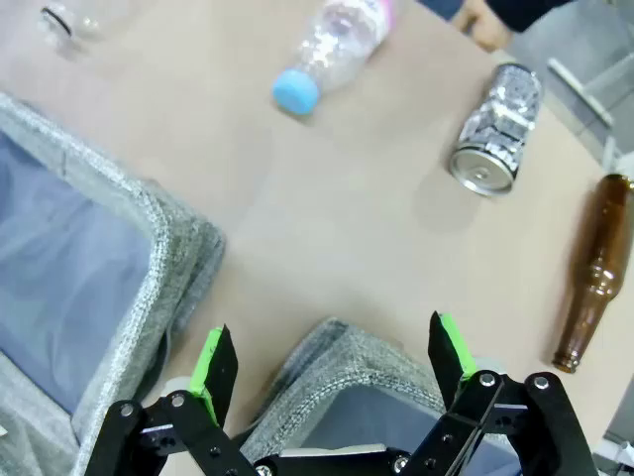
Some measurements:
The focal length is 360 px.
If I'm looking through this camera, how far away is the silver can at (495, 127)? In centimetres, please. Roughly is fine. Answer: 24 cm.
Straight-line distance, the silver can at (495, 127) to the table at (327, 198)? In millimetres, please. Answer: 138 mm.
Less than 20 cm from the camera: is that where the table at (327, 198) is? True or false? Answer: False.
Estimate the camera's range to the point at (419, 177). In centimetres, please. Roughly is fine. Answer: 27 cm.
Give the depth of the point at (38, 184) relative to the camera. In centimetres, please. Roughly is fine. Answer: 23 cm.
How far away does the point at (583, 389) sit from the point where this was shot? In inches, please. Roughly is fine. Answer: 11 in.
